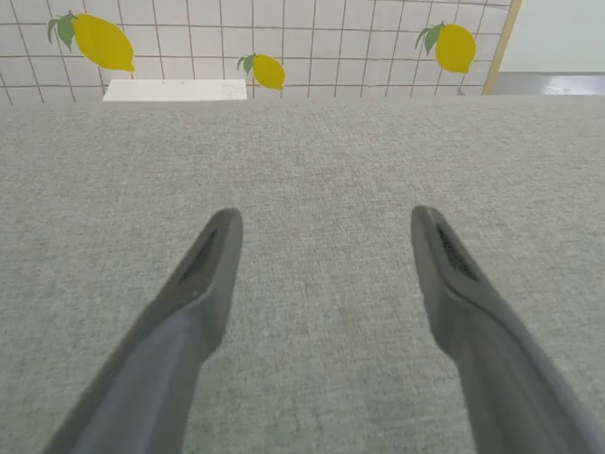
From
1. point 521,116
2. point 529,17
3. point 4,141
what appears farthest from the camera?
point 529,17

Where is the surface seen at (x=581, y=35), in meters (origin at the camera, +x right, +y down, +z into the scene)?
(0.650, -0.445, 0.985)

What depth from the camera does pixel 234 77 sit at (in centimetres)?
75.4

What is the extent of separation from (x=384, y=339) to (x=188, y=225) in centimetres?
8.8

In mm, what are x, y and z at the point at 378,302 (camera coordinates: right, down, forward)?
(25, 25, 150)

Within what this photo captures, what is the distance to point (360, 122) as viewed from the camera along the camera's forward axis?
25.6 cm

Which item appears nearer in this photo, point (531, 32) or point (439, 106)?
point (439, 106)

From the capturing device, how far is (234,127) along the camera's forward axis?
0.25 m

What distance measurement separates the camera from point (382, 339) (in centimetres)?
13.9

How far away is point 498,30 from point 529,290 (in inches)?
29.80

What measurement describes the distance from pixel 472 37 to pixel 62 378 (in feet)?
2.71

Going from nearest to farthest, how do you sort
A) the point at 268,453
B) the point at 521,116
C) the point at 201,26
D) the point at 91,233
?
the point at 268,453
the point at 91,233
the point at 521,116
the point at 201,26

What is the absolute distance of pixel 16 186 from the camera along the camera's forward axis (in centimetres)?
19.5

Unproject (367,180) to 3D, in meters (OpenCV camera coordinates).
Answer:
(0.030, -0.022, 0.207)

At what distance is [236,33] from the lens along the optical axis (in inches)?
27.70

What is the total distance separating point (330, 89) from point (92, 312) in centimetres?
72.0

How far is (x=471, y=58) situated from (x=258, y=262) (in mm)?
777

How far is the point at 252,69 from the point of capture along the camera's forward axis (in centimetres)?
74.8

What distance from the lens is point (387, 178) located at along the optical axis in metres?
0.21

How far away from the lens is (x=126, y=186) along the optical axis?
0.20m

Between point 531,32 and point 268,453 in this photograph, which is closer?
point 268,453

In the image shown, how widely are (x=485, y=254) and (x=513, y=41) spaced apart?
99.0 centimetres

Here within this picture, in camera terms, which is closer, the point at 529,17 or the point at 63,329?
the point at 63,329
